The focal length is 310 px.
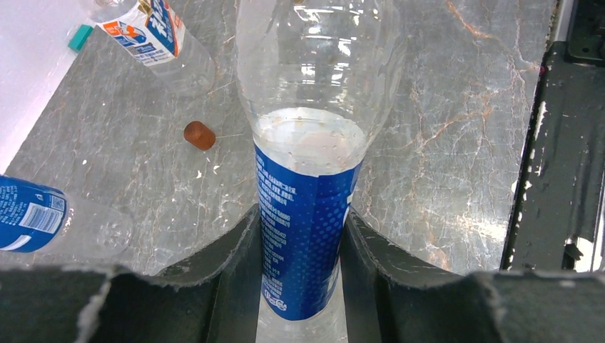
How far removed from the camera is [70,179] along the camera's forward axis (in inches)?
17.78

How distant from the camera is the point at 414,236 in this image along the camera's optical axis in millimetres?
310

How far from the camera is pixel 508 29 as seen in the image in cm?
35.6

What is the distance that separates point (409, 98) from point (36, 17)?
60.9 cm

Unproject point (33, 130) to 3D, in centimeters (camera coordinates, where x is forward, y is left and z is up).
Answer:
(50.8, 45.6, 7.0)

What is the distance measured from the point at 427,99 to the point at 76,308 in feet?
1.22

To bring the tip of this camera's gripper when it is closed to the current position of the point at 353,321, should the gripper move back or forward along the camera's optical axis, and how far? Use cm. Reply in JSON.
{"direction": "back", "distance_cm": 4.9}

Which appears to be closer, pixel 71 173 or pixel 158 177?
pixel 158 177

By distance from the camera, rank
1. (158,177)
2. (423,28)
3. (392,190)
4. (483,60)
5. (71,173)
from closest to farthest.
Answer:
1. (392,190)
2. (483,60)
3. (423,28)
4. (158,177)
5. (71,173)

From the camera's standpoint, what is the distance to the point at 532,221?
0.29 m

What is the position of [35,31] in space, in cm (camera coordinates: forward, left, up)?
(50.9, 45.3, 23.5)

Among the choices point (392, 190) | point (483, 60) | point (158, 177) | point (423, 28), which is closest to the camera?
point (392, 190)

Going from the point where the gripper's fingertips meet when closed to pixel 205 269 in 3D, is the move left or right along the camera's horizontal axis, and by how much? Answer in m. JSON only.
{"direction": "left", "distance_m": 0.023}

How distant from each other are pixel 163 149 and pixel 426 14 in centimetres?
39.1

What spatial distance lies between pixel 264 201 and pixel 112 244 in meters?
0.35

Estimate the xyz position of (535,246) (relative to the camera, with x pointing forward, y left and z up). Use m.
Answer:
(0.281, -0.210, -0.068)

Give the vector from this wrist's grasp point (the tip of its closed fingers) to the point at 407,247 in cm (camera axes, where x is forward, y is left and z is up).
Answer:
(15.9, -10.2, -5.7)

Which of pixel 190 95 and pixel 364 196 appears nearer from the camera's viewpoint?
pixel 364 196

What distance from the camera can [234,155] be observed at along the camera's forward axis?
1.290 feet

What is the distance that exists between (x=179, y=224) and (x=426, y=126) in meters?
0.32

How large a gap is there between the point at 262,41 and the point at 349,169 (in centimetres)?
5.0

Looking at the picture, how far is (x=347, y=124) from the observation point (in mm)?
100

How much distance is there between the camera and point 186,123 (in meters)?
0.43

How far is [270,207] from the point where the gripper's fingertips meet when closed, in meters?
0.04

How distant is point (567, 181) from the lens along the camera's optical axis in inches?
11.45

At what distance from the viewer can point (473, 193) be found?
30.9 centimetres

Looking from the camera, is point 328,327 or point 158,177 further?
point 158,177
